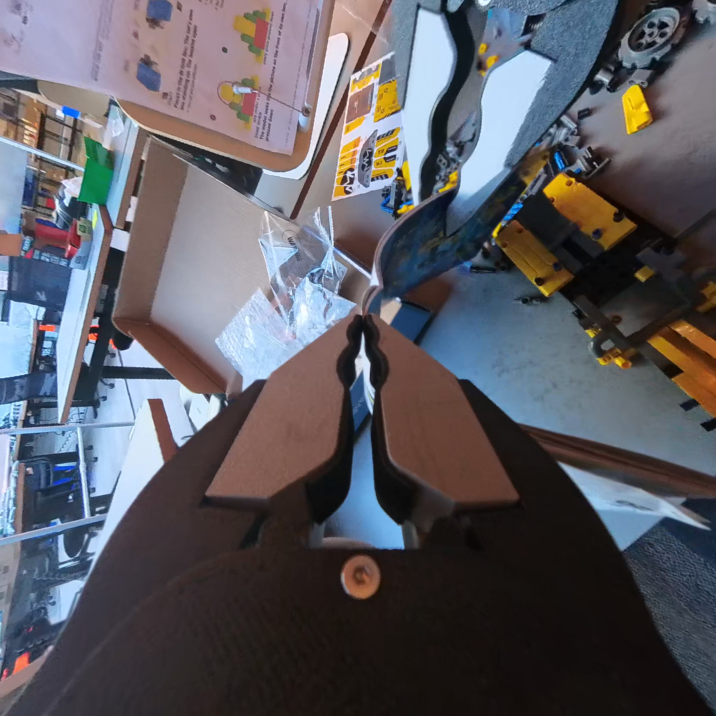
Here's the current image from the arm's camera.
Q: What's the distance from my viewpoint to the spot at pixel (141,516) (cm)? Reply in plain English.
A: Looking through the camera, the spot at pixel (141,516) is about 6 centimeters away.
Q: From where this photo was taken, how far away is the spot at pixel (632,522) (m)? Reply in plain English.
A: The spot at pixel (632,522) is at a depth of 0.24 meters.
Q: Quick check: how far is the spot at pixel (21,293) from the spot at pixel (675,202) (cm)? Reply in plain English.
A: The Euclidean distance from the spot at pixel (21,293) to the spot at pixel (675,202) measures 305 centimeters.
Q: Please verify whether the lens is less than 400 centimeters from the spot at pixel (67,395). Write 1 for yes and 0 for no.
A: 1
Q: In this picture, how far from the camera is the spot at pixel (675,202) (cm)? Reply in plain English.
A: The range from the camera to the spot at pixel (675,202) is 23 centimeters.
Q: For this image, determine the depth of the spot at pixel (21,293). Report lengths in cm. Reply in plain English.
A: The distance from the camera to the spot at pixel (21,293) is 212 centimeters.
